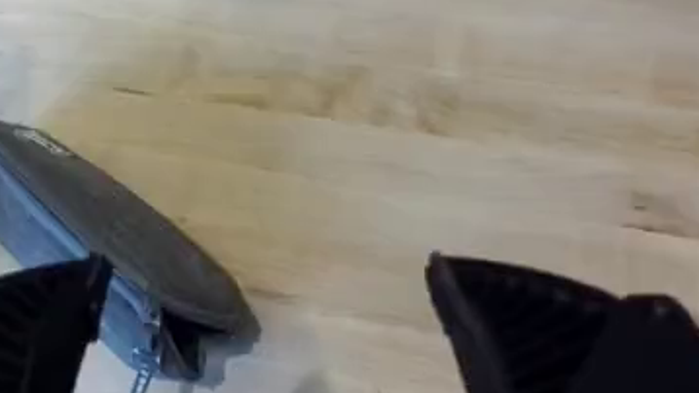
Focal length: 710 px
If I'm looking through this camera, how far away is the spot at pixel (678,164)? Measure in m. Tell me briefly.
About 0.490 m from the camera.
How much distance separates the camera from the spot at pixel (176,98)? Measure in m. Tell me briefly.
Somewhere near 0.521 m.
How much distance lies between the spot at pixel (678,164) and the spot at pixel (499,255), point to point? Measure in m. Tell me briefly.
That's roughly 0.131 m.
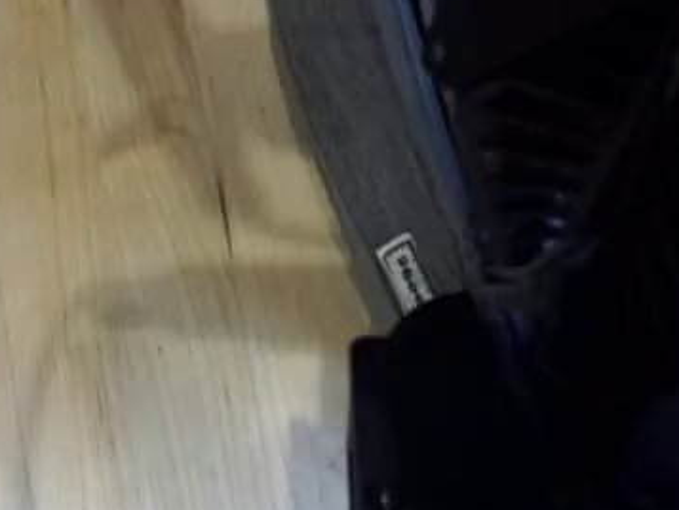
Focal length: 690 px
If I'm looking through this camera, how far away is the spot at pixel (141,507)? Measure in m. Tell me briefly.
About 0.258 m from the camera.
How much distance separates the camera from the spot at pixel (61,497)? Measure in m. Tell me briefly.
Somewhere near 0.260 m.
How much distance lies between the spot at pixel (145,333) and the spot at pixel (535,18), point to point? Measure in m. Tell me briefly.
That's roughly 0.197 m.
